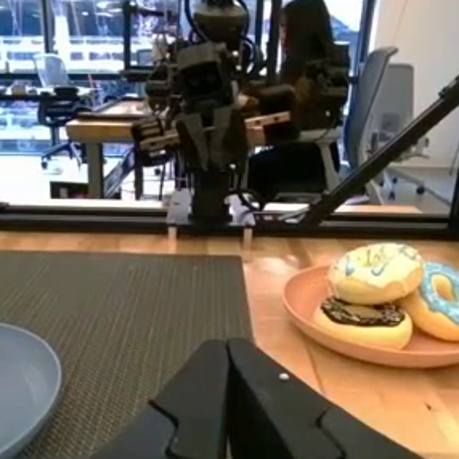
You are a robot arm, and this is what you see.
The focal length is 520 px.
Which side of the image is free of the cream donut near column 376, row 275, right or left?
Left.
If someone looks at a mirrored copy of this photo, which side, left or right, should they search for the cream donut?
Left.
